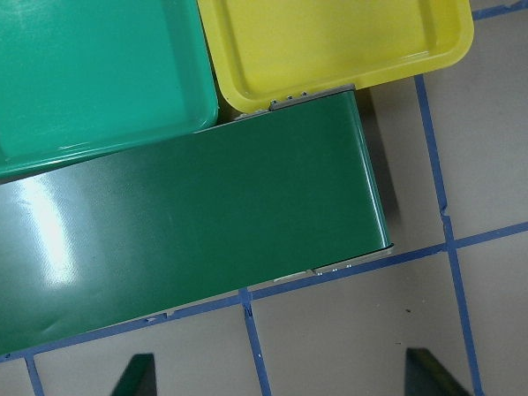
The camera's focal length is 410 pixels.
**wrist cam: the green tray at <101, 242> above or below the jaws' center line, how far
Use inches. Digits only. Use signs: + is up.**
+0.3

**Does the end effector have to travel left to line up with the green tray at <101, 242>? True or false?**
true

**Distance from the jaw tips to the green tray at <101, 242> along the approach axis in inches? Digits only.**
8.4

